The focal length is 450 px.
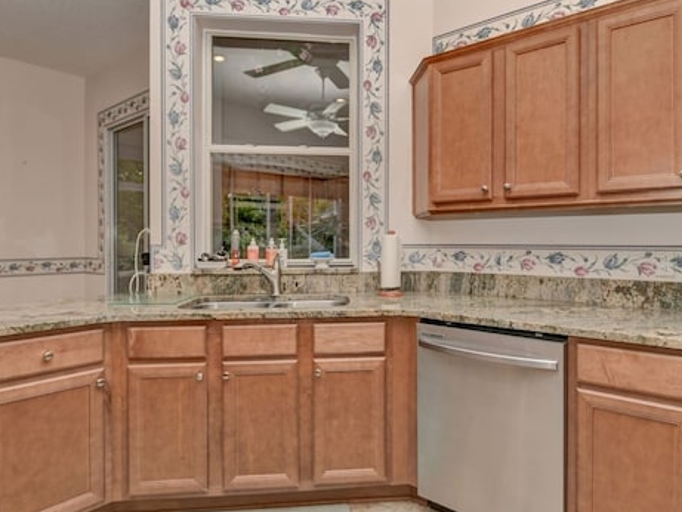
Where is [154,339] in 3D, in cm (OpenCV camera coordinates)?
(-75, 34, 193)

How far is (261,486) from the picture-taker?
6.45 feet

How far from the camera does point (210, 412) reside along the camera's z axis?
195cm

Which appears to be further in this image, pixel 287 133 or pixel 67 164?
pixel 67 164

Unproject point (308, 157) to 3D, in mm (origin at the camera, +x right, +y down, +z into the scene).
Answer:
(-188, -600, 2764)

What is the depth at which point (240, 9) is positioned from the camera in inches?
100

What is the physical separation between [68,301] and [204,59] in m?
1.51

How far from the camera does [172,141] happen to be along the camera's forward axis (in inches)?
99.3

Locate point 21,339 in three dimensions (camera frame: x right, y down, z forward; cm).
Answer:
(-112, 30, 172)

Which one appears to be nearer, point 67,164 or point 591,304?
point 591,304

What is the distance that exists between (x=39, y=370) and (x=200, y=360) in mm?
545

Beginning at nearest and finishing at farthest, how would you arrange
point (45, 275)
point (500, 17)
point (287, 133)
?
point (500, 17), point (287, 133), point (45, 275)

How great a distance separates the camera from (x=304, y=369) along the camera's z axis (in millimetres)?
1955

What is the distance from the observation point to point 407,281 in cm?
258

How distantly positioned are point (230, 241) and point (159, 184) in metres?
0.49

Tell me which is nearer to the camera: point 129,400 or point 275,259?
point 129,400

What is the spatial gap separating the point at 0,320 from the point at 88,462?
0.64 meters

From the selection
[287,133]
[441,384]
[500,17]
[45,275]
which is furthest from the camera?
[45,275]

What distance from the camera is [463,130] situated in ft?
6.91

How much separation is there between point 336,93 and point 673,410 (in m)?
2.31

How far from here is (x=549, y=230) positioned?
214cm

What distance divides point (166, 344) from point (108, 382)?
265 millimetres

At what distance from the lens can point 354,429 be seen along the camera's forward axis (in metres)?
1.97
